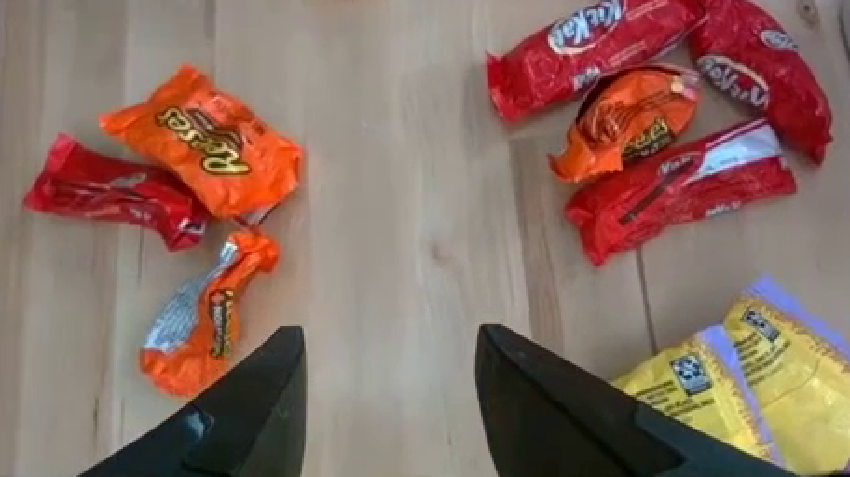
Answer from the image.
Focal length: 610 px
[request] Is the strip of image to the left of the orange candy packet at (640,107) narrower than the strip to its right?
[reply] no
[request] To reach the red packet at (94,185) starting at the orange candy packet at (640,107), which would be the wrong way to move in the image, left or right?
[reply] right
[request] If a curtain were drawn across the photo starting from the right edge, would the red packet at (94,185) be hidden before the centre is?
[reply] no
